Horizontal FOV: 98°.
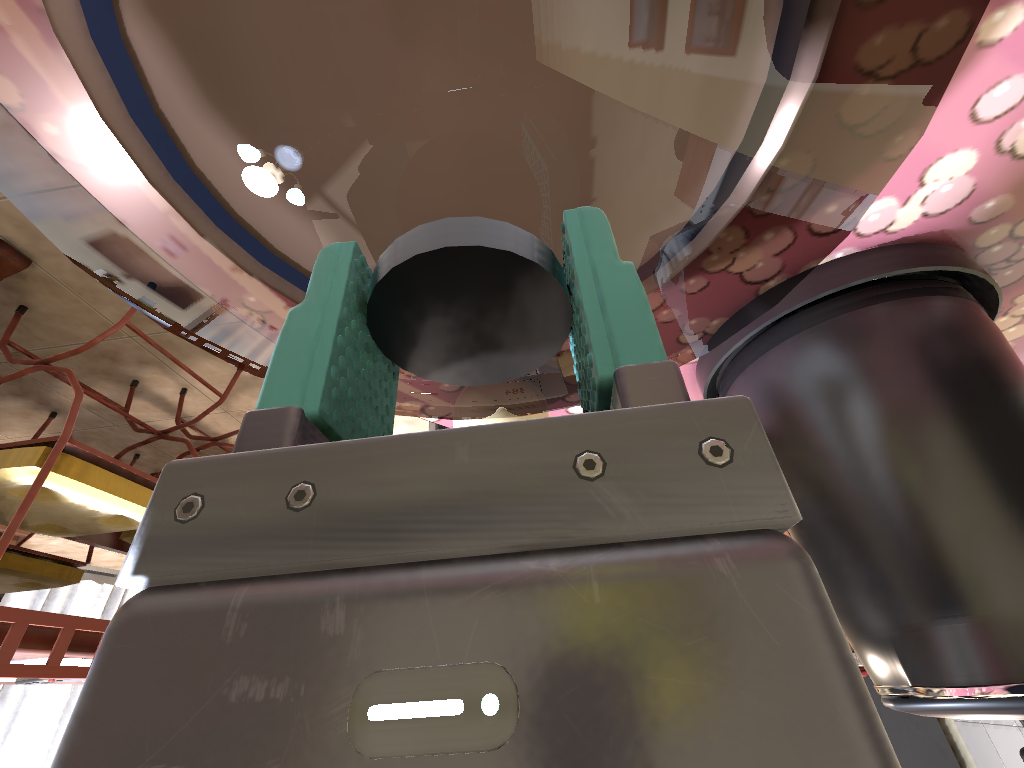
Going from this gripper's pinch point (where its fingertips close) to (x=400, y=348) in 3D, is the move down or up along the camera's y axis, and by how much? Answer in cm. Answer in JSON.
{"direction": "down", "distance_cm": 2.0}

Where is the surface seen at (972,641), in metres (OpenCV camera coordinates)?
(0.188, 0.105, 0.182)

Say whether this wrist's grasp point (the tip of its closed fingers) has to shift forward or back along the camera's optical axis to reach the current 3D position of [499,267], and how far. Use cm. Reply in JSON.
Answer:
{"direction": "back", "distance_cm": 2.9}

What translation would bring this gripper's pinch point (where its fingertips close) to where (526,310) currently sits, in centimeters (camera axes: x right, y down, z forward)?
(1.5, 1.2, -1.7)

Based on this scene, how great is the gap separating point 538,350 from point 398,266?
4.5 cm

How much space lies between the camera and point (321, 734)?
49 millimetres

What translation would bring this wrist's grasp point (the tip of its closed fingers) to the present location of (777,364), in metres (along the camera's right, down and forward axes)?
(0.175, 0.018, 0.146)

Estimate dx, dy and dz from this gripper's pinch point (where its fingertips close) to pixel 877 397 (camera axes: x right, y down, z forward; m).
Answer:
(0.202, 0.037, 0.105)

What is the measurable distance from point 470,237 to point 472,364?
0.135ft

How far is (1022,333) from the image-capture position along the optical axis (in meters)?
0.335

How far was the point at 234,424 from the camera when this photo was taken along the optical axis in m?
1.692

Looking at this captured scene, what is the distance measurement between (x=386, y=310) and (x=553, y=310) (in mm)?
41

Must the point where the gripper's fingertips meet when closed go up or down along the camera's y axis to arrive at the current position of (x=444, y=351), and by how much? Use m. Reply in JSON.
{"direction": "down", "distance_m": 0.021}

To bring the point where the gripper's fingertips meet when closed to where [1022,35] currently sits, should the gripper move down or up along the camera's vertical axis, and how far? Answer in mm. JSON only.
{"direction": "up", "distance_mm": 106}

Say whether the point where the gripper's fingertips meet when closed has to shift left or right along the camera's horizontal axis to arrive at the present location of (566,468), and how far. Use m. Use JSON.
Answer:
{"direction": "right", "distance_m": 0.019}

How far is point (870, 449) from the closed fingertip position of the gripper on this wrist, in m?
0.227

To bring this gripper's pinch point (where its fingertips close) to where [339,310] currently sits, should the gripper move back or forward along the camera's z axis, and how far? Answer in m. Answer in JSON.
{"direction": "back", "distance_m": 0.028}

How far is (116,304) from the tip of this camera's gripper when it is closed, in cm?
147.5

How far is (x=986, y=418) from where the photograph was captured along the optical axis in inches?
8.33

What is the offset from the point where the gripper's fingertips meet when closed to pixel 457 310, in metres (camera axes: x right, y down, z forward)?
(-0.002, 0.012, -0.019)
